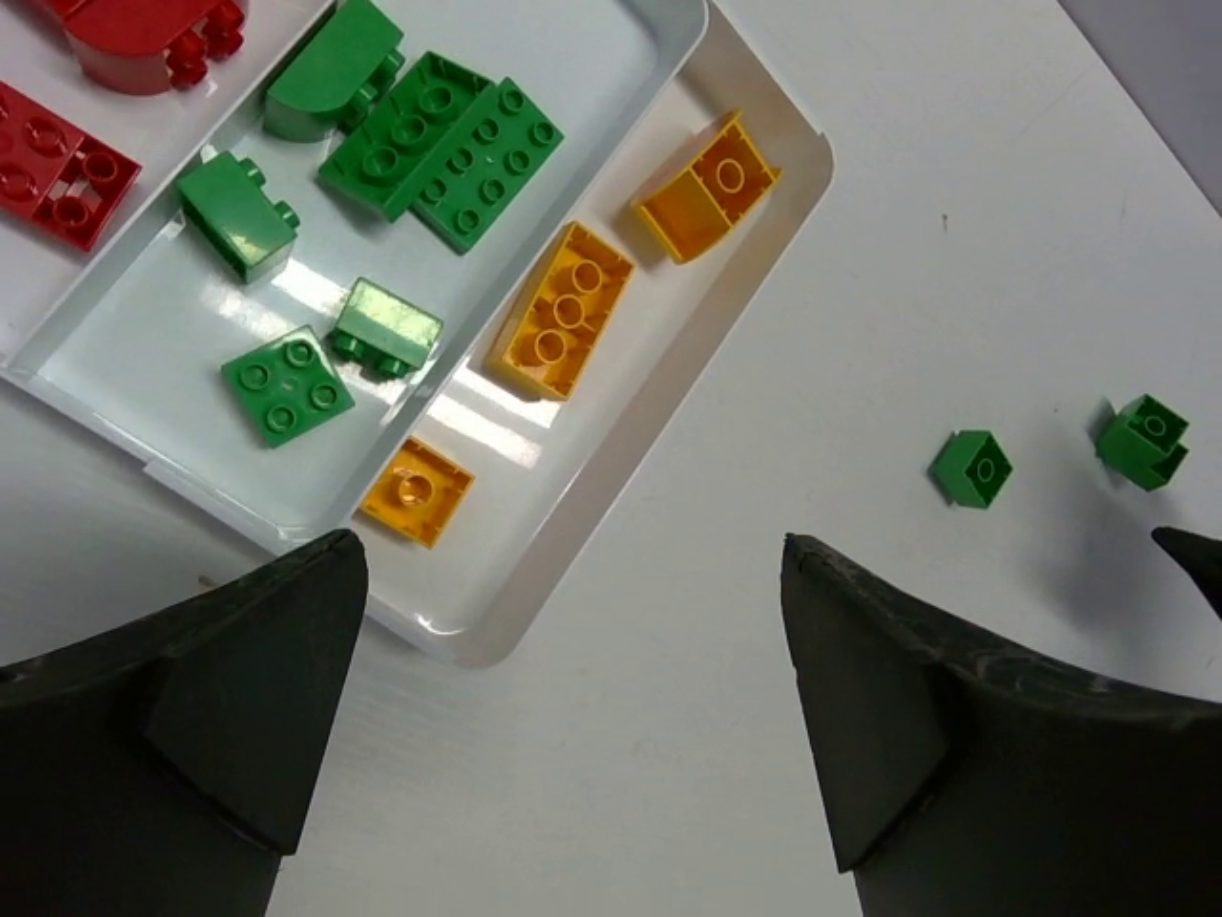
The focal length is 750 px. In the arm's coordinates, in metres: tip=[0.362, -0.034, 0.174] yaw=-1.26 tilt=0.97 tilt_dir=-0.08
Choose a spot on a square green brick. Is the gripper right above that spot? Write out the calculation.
Square green brick: at (287, 383)
Spot straight below the gripper: (396, 504)
Error right in the image ≈ -0.038 m
Error up in the image ≈ 0.043 m
Image right, in the arm's axes = (cos(yaw), sin(yaw)) = (cos(-1.26), sin(-1.26)) = (0.306, -0.952)
Image up, in the arm's axes = (-sin(yaw), cos(yaw)) = (0.952, 0.306)
Move = error right × image right + error up × image up = -0.038 × (0.306, -0.952) + 0.043 × (0.952, 0.306) = (0.029, 0.049) m
New position = tip + move = (0.362, -0.034) + (0.029, 0.049) = (0.391, 0.015) m
Length of the move = √(0.029² + 0.049²) = 0.057 m
Lined up (within 0.02 m)? 0.057 ≥ 0.02, so no
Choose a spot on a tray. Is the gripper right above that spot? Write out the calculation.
Tray: at (125, 354)
Spot straight below the gripper: (396, 504)
Error right in the image ≈ -0.086 m
Error up in the image ≈ 0.052 m
Image right, in the arm's axes = (cos(yaw), sin(yaw)) = (cos(-1.26), sin(-1.26)) = (0.306, -0.952)
Image up, in the arm's axes = (-sin(yaw), cos(yaw)) = (0.952, 0.306)
Move = error right × image right + error up × image up = -0.086 × (0.306, -0.952) + 0.052 × (0.952, 0.306) = (0.023, 0.098) m
New position = tip + move = (0.362, -0.034) + (0.023, 0.098) = (0.385, 0.064) m
Length of the move = √(0.023² + 0.098²) = 0.101 m
Lined up (within 0.02 m)? 0.101 ≥ 0.02, so no
